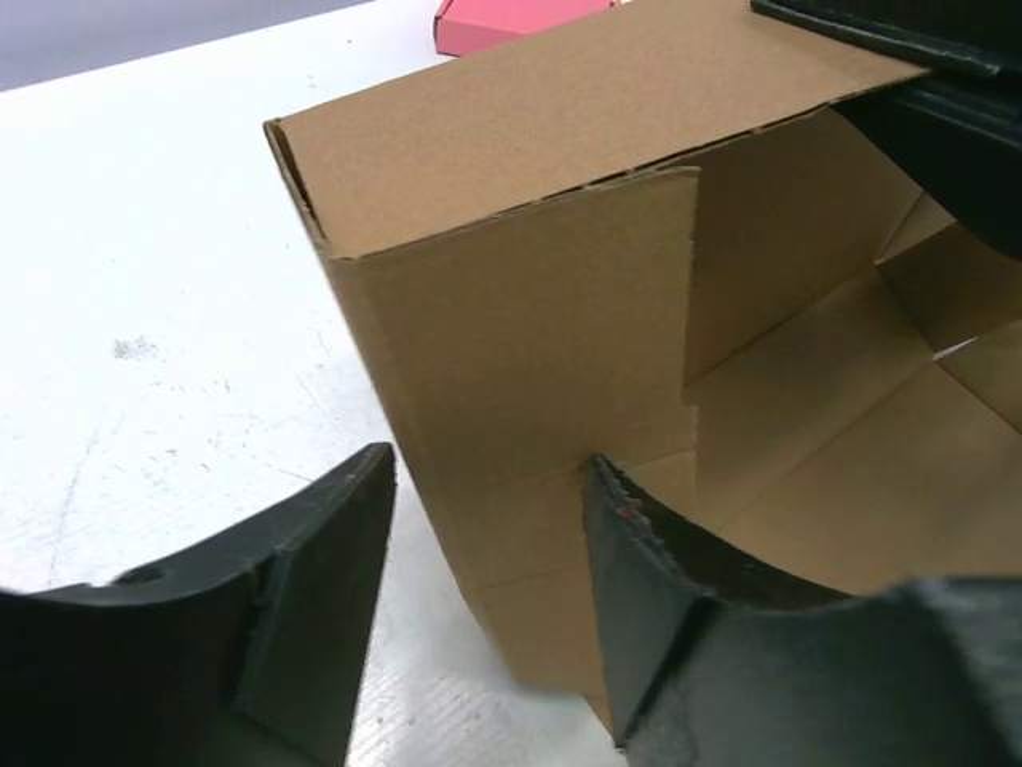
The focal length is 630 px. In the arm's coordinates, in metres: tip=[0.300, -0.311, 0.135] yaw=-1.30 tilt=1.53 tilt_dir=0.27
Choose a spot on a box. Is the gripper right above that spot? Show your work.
Box: pixel (505, 203)
Going straight down, the gripper lands at: (486, 462)
Offset right in the image ≈ 0.000 m
Offset up in the image ≈ 0.011 m
Image right, in the arm's axes = (cos(yaw), sin(yaw)) = (cos(-1.30), sin(-1.30)) = (0.267, -0.964)
Image up, in the arm's axes = (-sin(yaw), cos(yaw)) = (0.964, 0.267)
Move = offset right * image right + offset up * image up = 0.000 * (0.267, -0.964) + 0.011 * (0.964, 0.267) = (0.011, 0.003) m
Target = tip + move = (0.300, -0.311) + (0.011, 0.003) = (0.311, -0.308) m
Distance to move = sqrt(0.011^2 + 0.003^2) = 0.011 m
Lined up (within 0.02 m)? 0.011 < 0.02, so yes
